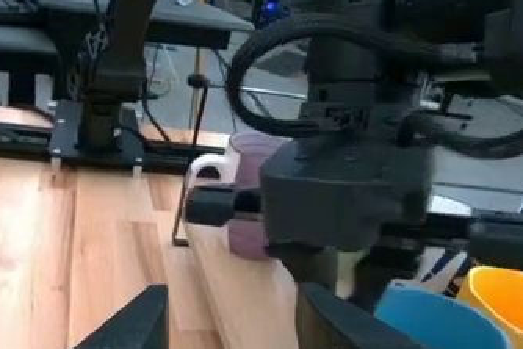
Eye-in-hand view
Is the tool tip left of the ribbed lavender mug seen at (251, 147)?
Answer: yes
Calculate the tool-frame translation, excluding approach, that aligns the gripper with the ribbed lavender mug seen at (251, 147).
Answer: 42 mm to the right, 45 mm down
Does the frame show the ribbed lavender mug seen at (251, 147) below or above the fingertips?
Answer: above
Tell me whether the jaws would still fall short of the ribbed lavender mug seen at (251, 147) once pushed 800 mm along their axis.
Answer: no
